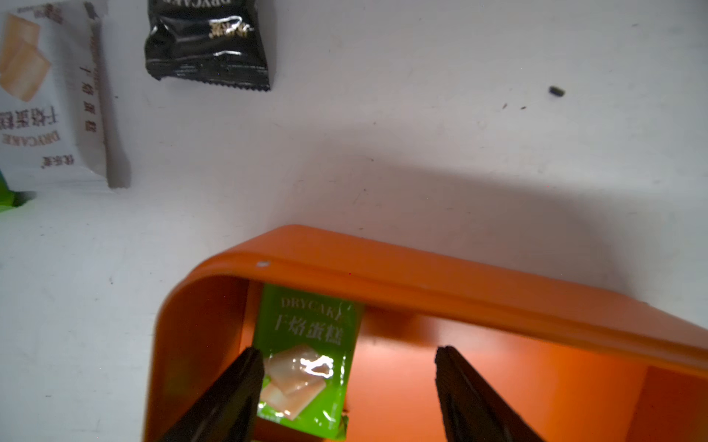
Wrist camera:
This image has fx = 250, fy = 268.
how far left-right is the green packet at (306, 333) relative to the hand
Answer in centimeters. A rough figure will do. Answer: left: 2
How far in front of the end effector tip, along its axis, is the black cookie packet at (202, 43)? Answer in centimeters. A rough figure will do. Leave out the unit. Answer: 6
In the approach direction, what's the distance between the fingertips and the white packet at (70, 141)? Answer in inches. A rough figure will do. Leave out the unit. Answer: 2
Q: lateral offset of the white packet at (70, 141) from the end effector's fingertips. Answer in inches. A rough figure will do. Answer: left: 5
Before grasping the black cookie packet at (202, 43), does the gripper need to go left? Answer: Yes.
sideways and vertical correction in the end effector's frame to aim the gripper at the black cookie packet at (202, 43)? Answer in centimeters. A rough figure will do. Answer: left: 6; up: 10
